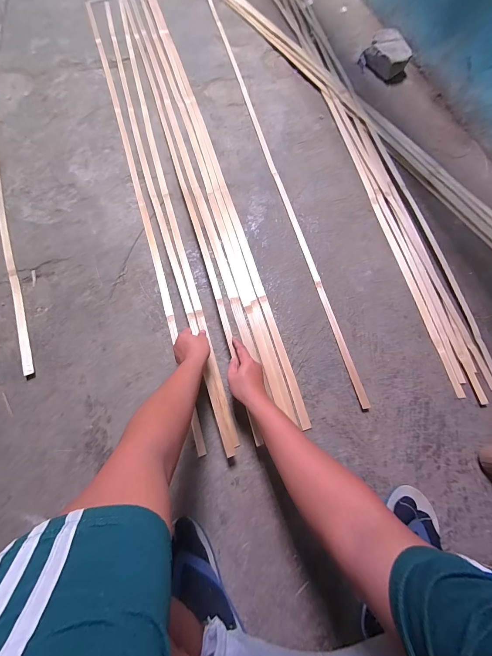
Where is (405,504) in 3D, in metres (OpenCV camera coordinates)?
(0.328, 0.365, 0.559)

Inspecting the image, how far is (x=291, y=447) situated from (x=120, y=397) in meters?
0.429

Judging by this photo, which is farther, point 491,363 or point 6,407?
point 491,363

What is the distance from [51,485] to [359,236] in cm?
101.1

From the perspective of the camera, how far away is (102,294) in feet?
2.394

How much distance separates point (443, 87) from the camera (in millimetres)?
979

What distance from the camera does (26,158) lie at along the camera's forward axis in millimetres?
872

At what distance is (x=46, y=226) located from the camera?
79.1cm

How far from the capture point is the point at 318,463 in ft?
1.383

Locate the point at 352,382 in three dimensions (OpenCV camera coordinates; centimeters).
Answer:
(26.3, 13.5, 67.0)

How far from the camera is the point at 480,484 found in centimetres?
60.9

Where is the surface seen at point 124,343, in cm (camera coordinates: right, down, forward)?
(-31.7, 4.2, 68.7)

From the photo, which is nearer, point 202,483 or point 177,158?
point 202,483

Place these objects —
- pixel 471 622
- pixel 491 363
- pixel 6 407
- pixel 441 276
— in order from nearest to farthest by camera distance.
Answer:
1. pixel 471 622
2. pixel 6 407
3. pixel 491 363
4. pixel 441 276

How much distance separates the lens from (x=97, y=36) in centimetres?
111.6

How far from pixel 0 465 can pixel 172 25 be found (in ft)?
5.600

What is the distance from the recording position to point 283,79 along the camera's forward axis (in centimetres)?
104.3

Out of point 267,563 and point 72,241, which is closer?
point 267,563

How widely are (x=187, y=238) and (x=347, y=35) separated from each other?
3.857 feet

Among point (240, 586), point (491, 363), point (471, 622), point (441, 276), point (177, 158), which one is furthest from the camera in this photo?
point (177, 158)

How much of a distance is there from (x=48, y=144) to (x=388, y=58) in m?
1.215

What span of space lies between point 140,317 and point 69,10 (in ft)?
5.051

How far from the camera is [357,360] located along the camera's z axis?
2.280 feet
